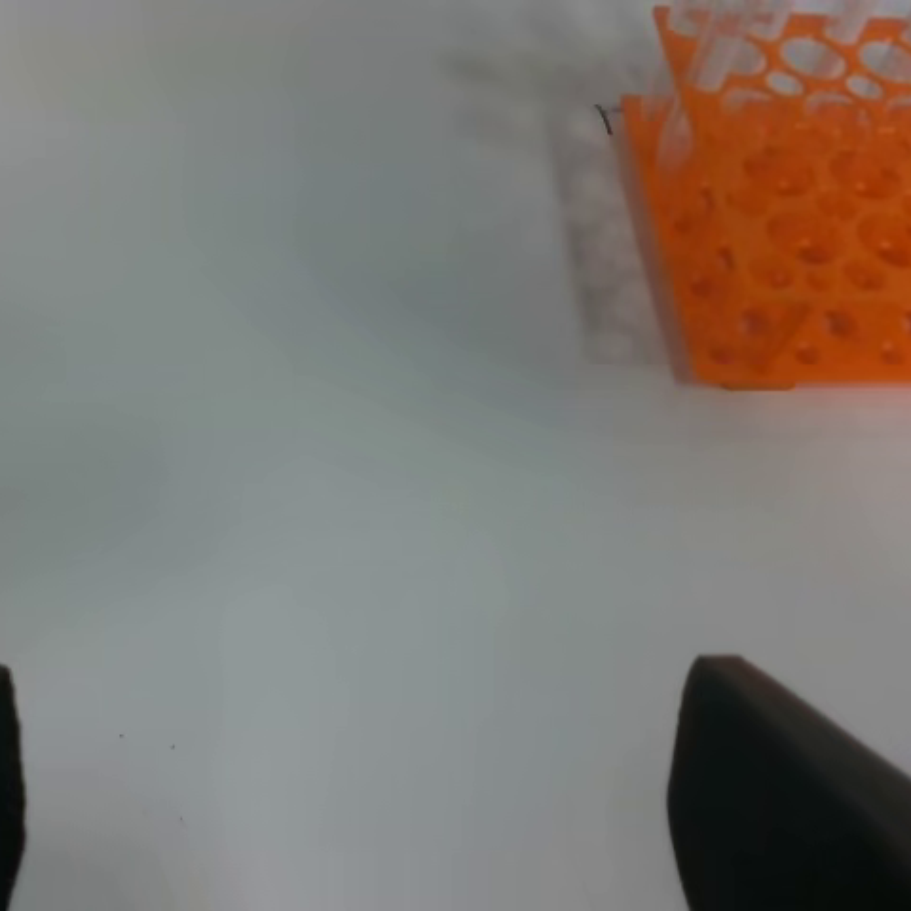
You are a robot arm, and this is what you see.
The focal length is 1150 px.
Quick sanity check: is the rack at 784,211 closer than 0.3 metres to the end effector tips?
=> no
